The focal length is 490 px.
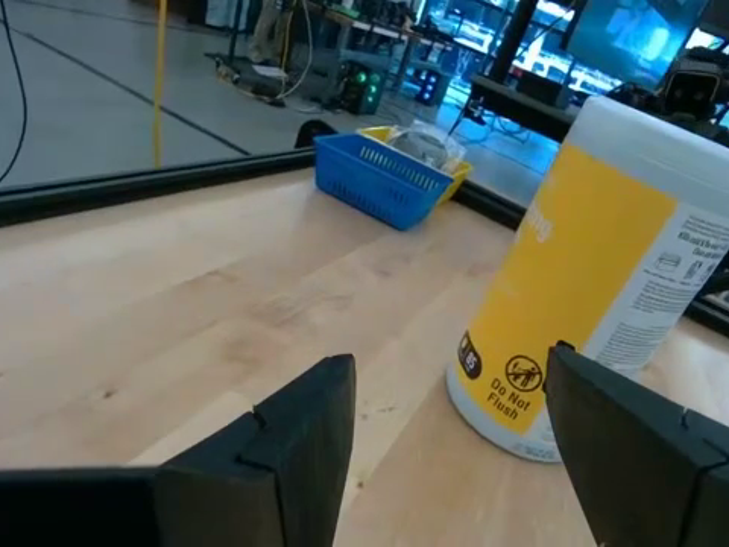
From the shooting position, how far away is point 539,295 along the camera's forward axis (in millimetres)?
272

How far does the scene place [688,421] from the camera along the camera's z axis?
0.07 metres

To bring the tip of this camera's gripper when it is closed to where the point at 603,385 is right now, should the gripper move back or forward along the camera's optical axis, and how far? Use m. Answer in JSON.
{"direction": "back", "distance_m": 0.028}

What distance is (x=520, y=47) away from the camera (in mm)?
1171

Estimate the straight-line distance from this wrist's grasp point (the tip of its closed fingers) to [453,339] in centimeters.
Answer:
30.3

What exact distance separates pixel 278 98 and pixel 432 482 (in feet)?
14.89

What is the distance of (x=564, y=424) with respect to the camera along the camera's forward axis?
91mm

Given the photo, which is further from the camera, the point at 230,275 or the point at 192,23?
the point at 192,23

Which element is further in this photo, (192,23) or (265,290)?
(192,23)

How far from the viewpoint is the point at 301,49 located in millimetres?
4729

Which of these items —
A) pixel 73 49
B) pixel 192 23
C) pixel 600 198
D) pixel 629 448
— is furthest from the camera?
pixel 192 23

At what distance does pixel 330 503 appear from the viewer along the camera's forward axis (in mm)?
84

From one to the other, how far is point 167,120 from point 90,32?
6.402 ft

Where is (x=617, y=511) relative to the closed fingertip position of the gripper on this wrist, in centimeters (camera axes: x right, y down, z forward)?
(2.1, 1.7, -3.5)

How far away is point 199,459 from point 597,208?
235mm

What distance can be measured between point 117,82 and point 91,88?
29.3cm

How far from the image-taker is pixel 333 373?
91 millimetres

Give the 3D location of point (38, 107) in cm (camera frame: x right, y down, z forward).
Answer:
(-166.7, -85.4, 264.5)

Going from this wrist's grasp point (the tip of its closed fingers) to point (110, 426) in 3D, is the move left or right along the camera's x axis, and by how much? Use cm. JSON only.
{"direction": "left", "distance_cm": 14.1}

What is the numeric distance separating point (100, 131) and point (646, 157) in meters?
2.91

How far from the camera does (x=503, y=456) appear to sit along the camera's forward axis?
0.30m

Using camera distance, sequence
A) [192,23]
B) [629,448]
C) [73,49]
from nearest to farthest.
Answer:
[629,448] → [73,49] → [192,23]

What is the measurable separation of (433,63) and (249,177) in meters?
4.36

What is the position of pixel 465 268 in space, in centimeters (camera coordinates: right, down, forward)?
(11.2, -0.6, 53.5)

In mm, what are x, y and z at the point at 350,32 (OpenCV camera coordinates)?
(-130, -2301, 4726)

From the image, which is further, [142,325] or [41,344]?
[142,325]

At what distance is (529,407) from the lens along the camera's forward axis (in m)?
0.29
